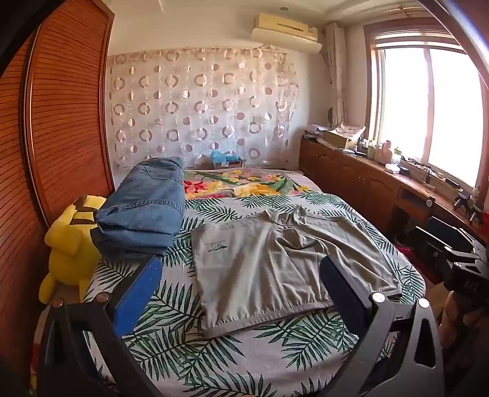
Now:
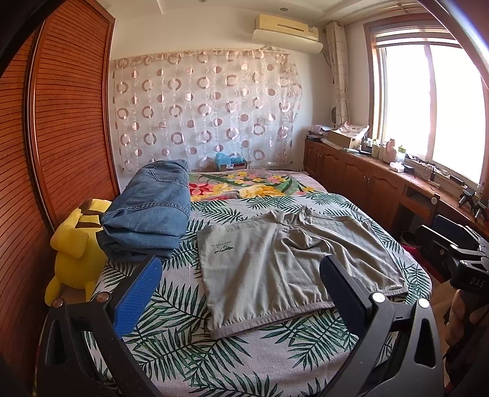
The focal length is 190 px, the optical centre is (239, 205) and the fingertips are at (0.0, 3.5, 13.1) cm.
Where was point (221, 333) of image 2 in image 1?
[214, 332]
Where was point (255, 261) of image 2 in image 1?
[249, 261]
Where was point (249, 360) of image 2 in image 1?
[242, 360]
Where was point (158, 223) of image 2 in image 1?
[152, 220]
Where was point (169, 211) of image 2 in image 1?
[164, 209]
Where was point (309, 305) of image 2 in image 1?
[302, 305]
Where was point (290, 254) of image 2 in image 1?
[284, 253]
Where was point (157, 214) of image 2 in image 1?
[151, 212]
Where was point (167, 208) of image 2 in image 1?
[161, 205]
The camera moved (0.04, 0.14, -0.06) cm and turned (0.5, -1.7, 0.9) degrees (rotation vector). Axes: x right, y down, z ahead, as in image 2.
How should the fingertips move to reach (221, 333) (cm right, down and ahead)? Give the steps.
Match in image 1: (214, 332)
Lens distortion: too large to triangulate
Estimated depth ≈ 19.0 cm
Right of the camera ≈ -2.2 cm
Down from the camera ≈ 15.3 cm
Offset = (right, down, depth) − fingertips = (-2.2, 15.3, 19.0) − (0.0, 3.5, 13.1) = (-2.2, 11.8, 5.9) cm
If I closed now, would that point be between the fingertips? no
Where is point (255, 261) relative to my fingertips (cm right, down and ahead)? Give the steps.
Match in image 1: (249, 261)
Lens distortion: small
With the camera's turn undone = (249, 261) rotated by (-0.5, 1.7, -0.9) degrees = (256, 263)
Disparity in y = 263 − 261 = 2 px, too small to triangulate
Estimated depth ≈ 32.2 cm
Right of the camera ≈ 2.8 cm
Down from the camera ≈ 9.8 cm
Offset = (right, down, depth) − fingertips = (2.8, 9.8, 32.2) − (0.0, 3.5, 13.1) = (2.8, 6.3, 19.1) cm
If I closed now, would that point be between the fingertips? no
